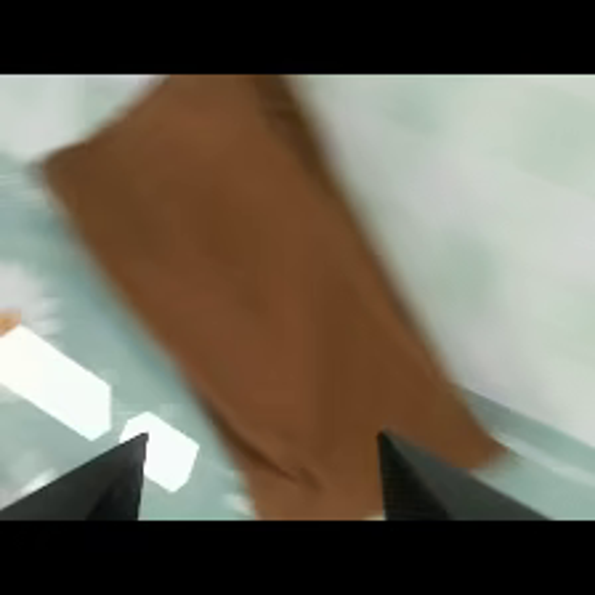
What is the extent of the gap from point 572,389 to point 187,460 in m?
0.280

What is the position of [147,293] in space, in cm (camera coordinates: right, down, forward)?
(-8.5, -2.8, 46.5)

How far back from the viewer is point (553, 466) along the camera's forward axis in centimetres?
34.7

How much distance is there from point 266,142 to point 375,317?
133mm

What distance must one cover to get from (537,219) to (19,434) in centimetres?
46.8

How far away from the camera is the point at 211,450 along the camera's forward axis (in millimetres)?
467

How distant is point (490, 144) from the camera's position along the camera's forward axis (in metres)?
0.328

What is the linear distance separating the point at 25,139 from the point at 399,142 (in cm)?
31.4

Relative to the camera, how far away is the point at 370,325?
38.3 centimetres

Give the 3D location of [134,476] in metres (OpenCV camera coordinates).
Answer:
(-0.036, 0.042, 0.176)

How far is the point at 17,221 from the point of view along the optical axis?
52.1 cm

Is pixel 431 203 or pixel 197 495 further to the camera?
pixel 197 495

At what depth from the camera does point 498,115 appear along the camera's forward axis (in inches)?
12.72

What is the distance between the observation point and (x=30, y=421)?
1.824 ft

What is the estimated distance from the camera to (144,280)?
464 millimetres

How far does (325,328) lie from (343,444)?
0.080m

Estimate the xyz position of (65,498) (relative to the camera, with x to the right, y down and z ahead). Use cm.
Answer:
(-4.5, 3.9, 14.1)

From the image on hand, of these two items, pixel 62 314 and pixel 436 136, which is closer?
pixel 436 136

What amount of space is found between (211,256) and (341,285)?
100mm

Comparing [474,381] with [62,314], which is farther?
[62,314]

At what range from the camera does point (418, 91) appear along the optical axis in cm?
34.0
